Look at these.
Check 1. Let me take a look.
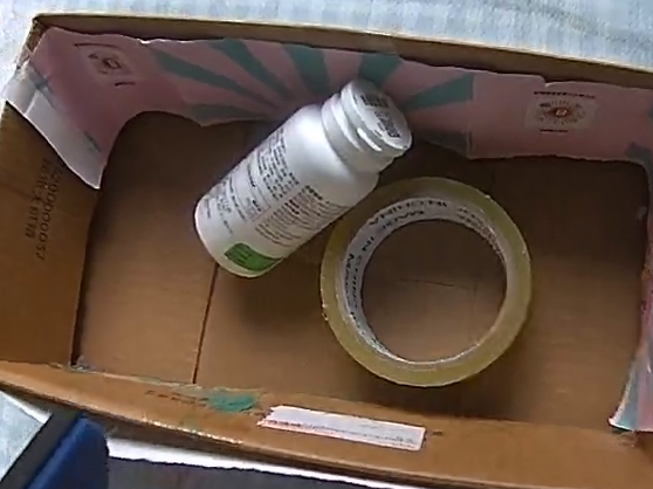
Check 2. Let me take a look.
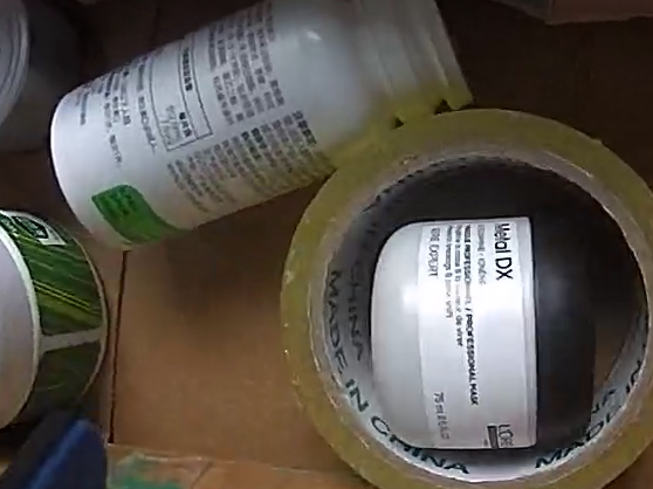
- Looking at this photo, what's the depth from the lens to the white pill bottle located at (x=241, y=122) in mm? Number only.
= 162
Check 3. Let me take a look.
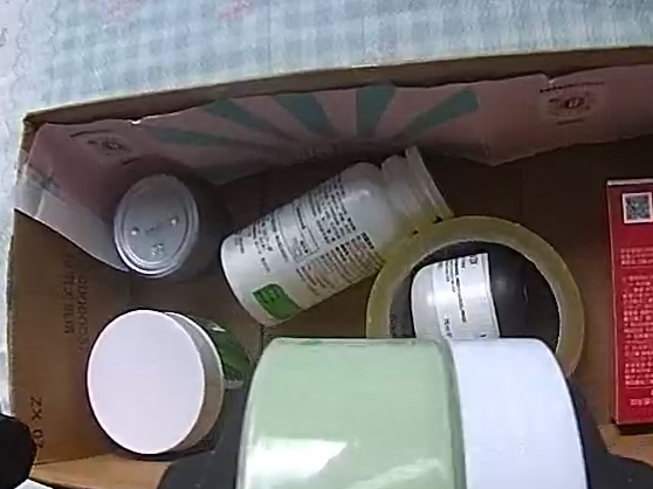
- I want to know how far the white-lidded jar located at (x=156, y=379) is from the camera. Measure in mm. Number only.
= 313
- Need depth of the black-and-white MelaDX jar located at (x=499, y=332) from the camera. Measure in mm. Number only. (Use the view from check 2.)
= 145
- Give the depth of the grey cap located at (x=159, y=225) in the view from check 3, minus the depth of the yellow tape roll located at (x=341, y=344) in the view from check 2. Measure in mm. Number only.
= 175
